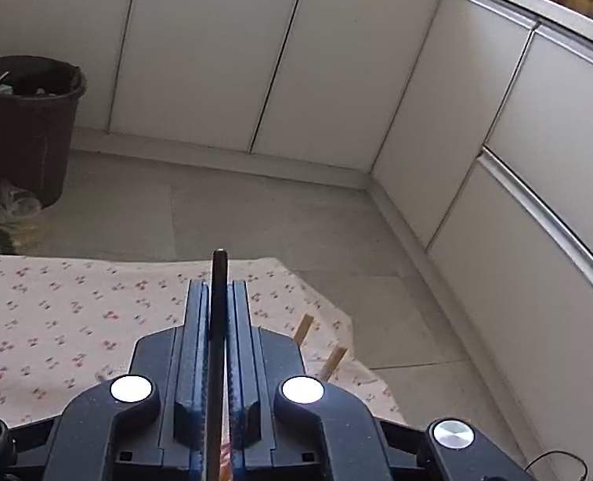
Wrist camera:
(1) Estimate the distance between the camera and point [482, 153]. A rough figure will do.
Solution: About 108 cm
(2) Is distance camera to point [584, 19] smaller than 50 cm? (Y/N)
Solution: N
(3) Please report the distance between the lens and point [353, 309]. A rough figure will do.
Solution: About 112 cm
(4) I'm checking: point [98, 288] further than 100 cm from the camera? (Y/N)
Solution: N
(5) Can you tell how far point [389, 151] is from the camera? A rough figure will do.
Solution: About 144 cm
